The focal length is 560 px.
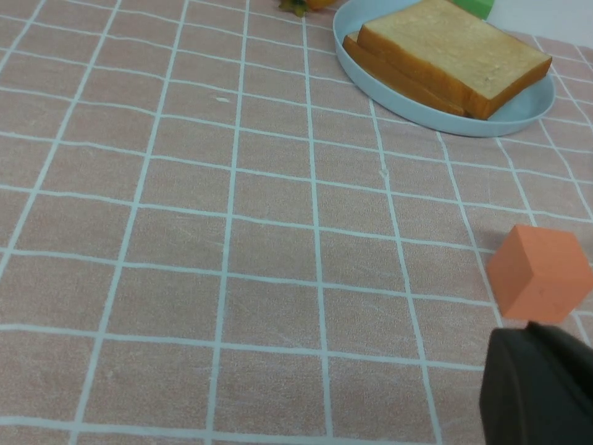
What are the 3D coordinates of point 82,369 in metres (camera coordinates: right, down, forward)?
(-0.089, 0.061, 0.234)

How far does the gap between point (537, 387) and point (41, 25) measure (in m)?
0.434

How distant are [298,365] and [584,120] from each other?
1.220ft

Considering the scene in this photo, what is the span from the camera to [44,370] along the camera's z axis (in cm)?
22.9

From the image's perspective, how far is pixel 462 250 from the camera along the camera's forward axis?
35.8 cm

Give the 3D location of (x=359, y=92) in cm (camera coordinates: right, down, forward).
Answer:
(5.2, -10.8, 46.2)

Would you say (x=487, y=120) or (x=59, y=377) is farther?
(x=487, y=120)

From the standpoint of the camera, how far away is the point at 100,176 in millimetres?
321

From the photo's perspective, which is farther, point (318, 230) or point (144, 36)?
point (144, 36)

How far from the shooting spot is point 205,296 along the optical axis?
280 mm

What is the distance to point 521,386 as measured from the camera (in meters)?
0.092

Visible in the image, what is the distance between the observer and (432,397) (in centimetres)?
27.6

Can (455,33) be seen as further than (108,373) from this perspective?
Yes

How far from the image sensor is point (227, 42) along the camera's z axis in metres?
0.485

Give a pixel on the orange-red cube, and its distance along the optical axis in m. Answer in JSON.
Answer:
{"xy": [540, 272], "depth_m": 0.285}

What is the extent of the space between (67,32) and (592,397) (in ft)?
1.420

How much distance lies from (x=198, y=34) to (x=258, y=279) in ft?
0.892

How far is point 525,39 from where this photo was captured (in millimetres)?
558
